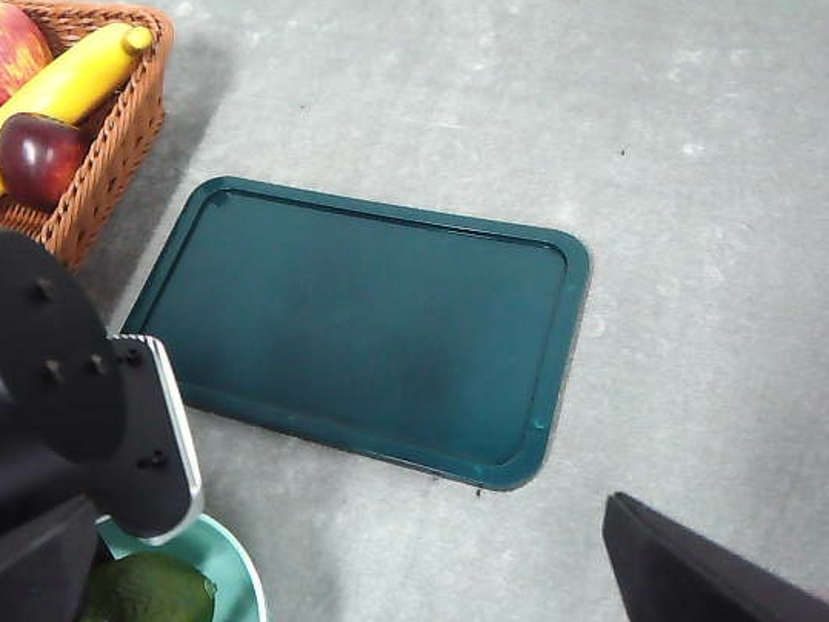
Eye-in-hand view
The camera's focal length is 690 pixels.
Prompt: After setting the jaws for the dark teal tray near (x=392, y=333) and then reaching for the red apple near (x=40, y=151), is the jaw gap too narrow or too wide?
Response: too wide

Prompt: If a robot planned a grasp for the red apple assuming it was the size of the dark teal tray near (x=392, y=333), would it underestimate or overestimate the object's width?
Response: overestimate

